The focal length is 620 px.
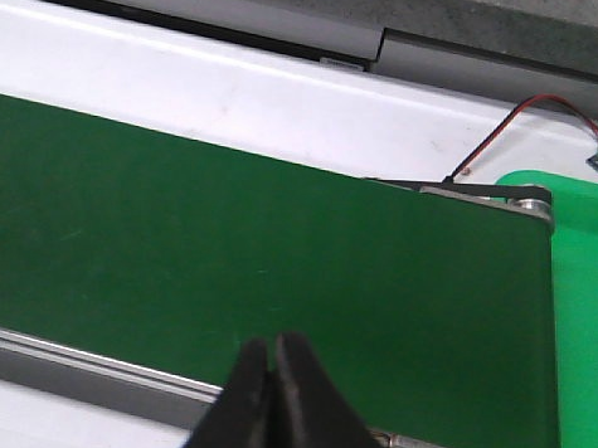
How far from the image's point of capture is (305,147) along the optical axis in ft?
1.550

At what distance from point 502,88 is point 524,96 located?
1.9 centimetres

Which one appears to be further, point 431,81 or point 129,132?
point 431,81

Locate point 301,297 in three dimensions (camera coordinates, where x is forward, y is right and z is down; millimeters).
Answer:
(318, 1, 38)

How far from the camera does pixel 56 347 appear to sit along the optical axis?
0.287m

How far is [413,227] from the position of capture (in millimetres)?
354

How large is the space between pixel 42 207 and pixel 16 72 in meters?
0.209

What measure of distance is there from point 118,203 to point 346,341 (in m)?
0.144

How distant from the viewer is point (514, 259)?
0.348 meters

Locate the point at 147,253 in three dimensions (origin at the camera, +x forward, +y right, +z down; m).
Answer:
(0.321, -0.079, 0.016)

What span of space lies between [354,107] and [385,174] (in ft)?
0.239

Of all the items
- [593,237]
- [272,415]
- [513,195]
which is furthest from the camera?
[593,237]

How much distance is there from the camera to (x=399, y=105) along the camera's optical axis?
51.3 cm

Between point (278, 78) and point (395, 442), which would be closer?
point (395, 442)

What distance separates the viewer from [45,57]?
1.633 ft

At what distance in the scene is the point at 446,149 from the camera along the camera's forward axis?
489mm

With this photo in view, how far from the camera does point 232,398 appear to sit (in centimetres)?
8.8

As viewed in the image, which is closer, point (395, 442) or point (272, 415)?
point (272, 415)

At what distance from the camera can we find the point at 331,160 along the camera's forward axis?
1.534ft

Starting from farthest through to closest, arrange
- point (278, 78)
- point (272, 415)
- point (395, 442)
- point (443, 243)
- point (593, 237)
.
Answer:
1. point (278, 78)
2. point (593, 237)
3. point (443, 243)
4. point (395, 442)
5. point (272, 415)

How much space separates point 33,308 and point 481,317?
0.223 m

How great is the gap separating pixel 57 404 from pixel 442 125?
1.141 ft

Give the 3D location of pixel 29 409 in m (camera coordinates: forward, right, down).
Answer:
(0.331, -0.145, 0.100)
